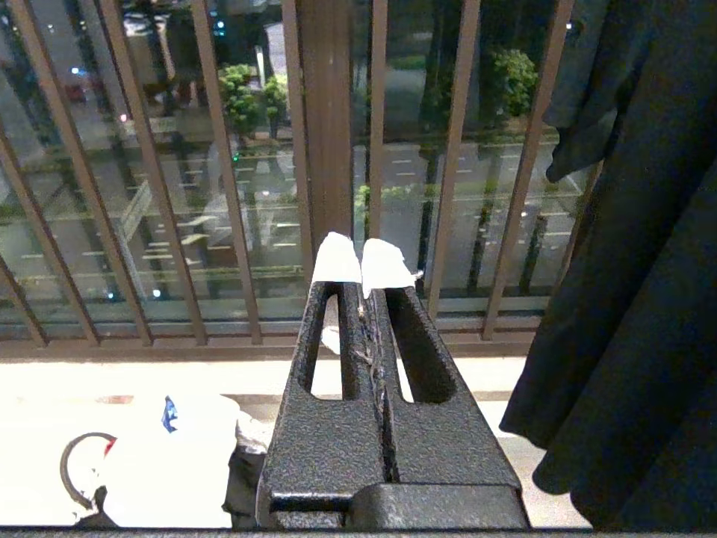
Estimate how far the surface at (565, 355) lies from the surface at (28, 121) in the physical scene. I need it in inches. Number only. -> 32.6
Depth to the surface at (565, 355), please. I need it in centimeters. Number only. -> 53.0
